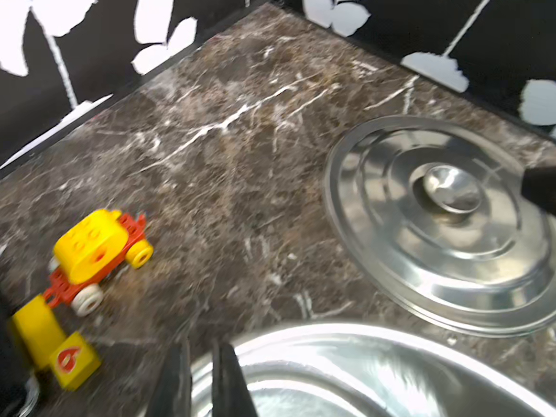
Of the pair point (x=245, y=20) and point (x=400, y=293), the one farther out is point (x=245, y=20).
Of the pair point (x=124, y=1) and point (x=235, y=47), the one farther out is point (x=235, y=47).
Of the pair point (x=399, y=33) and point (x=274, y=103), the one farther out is point (x=399, y=33).
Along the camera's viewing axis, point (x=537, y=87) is 56.0 cm out.
